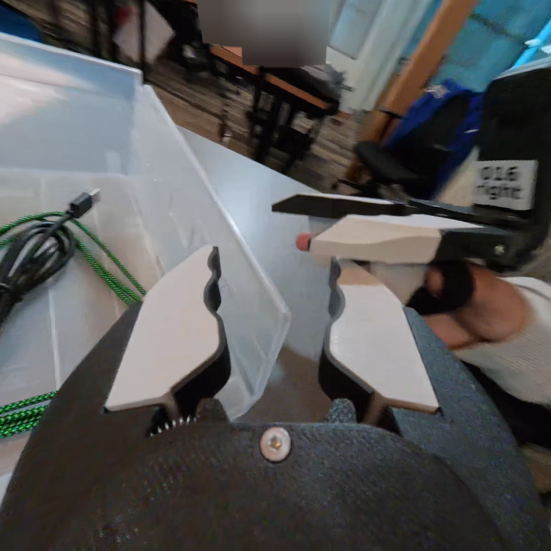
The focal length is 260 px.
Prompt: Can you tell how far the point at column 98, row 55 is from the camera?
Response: The camera is 229.0 centimeters from the point at column 98, row 55.

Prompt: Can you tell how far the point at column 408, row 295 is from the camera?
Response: The camera is 13.9 centimeters from the point at column 408, row 295.

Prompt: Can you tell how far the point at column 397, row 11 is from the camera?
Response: The camera is 452.9 centimeters from the point at column 397, row 11.

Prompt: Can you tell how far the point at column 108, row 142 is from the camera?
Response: The camera is 25.6 centimeters from the point at column 108, row 142.

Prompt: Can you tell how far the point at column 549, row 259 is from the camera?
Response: The camera is 212.9 centimeters from the point at column 549, row 259.

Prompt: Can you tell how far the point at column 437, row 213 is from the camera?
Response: The camera is 16.2 centimeters from the point at column 437, row 213.

